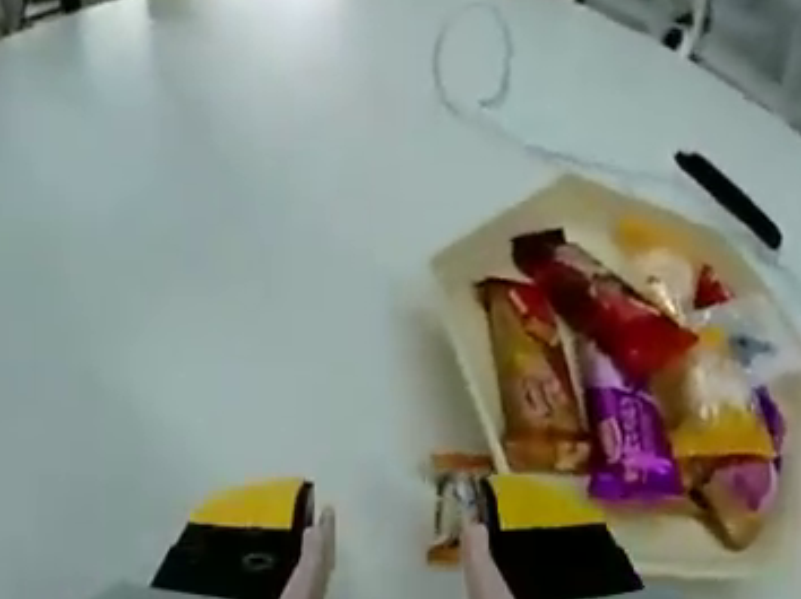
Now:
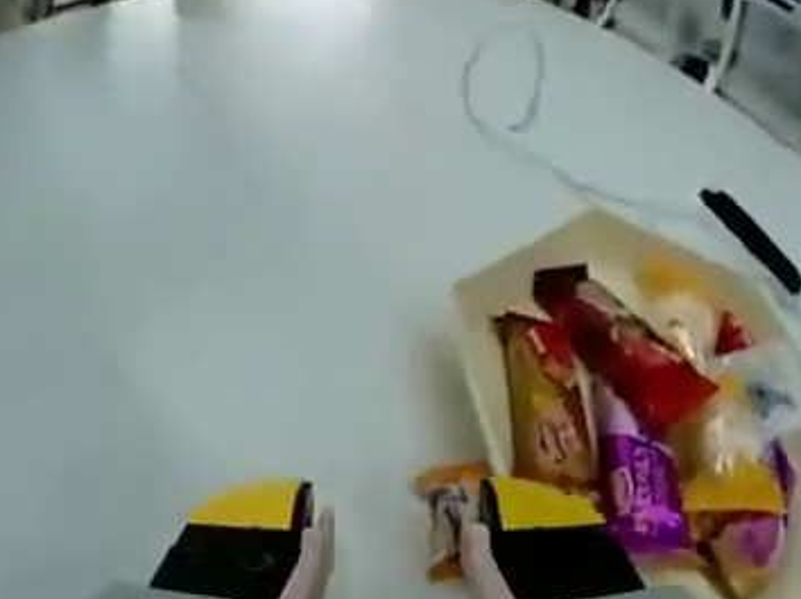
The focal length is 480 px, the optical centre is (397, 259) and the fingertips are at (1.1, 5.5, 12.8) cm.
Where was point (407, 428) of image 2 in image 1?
[397, 400]
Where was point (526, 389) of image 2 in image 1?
[509, 349]
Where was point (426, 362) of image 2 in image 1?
[411, 338]
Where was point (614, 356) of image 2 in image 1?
[594, 312]
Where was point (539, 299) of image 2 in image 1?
[518, 263]
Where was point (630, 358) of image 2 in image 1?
[609, 313]
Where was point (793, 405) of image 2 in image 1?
[773, 352]
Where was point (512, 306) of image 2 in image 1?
[492, 271]
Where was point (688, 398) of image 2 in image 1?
[670, 349]
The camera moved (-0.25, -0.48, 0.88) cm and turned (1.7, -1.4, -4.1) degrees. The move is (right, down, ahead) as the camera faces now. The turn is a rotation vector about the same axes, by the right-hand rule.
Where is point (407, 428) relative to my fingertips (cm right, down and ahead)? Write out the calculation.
In image 1: (397, 400)
Lens distortion: too large to triangulate
Depth by eye ≈ 16.4 cm
Right of the camera ≈ 0.4 cm
Down from the camera ≈ 6.1 cm
Offset = (right, down, depth) − fingertips = (0.4, 6.1, 16.4) − (1.1, 5.5, 12.8) = (-0.7, 0.6, 3.6) cm
Would closing now pinch that exact spot? no
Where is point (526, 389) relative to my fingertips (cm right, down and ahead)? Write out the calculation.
In image 1: (509, 349)
Lens distortion: too large to triangulate
Depth by eye ≈ 16.3 cm
Right of the camera ≈ 4.6 cm
Down from the camera ≈ 4.7 cm
Offset = (right, down, depth) − fingertips = (4.6, 4.7, 16.3) − (1.1, 5.5, 12.8) = (3.5, -0.8, 3.5) cm
Would closing now pinch that exact spot? no
